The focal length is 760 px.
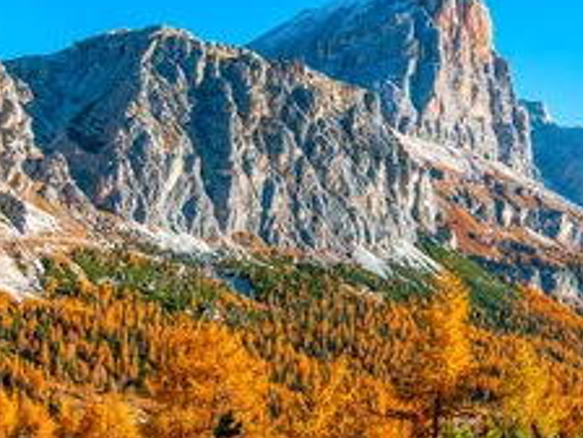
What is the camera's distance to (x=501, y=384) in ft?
130

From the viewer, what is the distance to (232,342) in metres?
41.1

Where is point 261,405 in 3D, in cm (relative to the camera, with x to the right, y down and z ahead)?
(-118, 964, 4273)

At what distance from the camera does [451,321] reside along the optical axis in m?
36.8

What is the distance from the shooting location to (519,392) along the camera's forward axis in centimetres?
3906

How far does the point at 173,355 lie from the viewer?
41.0 m

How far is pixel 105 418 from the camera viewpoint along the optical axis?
41345 millimetres

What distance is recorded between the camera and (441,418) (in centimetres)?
3796

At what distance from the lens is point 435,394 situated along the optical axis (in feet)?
122

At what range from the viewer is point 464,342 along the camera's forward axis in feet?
123
